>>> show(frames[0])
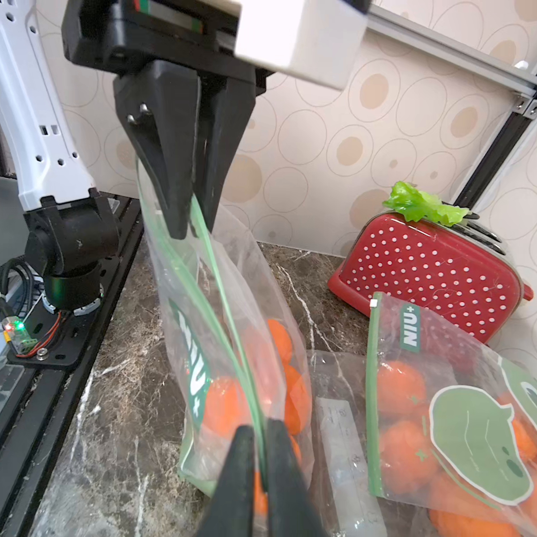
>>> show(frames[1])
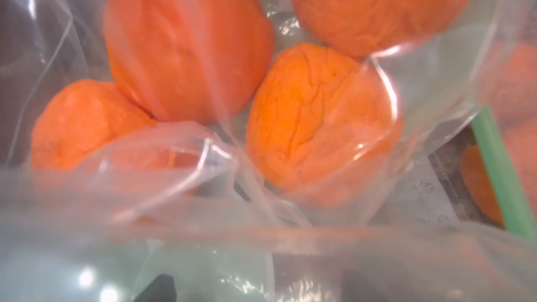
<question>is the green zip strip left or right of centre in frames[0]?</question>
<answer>Right.</answer>
